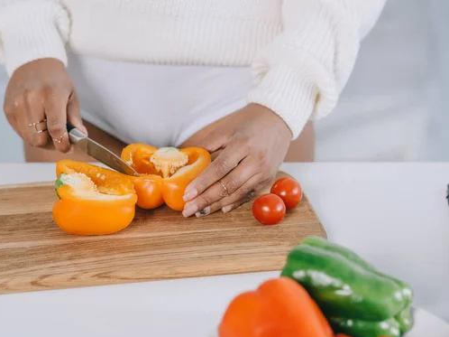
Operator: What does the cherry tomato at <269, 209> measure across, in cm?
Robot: ~2.9 centimeters
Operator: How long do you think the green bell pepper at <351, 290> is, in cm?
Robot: ~10.4 centimeters
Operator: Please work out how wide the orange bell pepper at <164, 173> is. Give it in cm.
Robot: ~8.0 centimeters
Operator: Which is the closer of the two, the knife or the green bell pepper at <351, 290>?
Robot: the green bell pepper
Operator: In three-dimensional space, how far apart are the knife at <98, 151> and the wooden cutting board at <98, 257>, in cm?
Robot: ~14.1 centimeters
